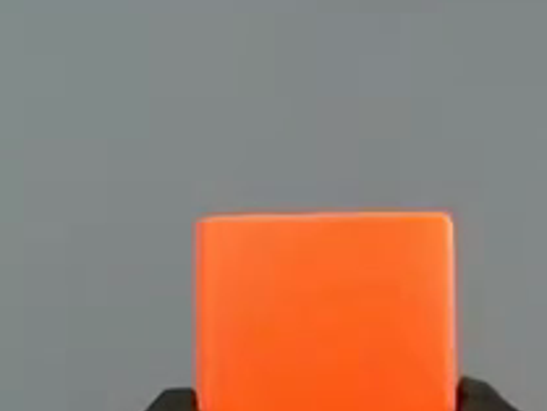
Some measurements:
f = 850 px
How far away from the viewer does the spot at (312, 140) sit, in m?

0.21 metres

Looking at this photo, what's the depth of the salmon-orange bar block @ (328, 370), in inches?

4 inches

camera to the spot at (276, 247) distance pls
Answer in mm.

97 millimetres

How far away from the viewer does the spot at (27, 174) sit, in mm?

189 millimetres

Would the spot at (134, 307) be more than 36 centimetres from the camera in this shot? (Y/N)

N

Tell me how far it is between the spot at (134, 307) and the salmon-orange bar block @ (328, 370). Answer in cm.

11 centimetres

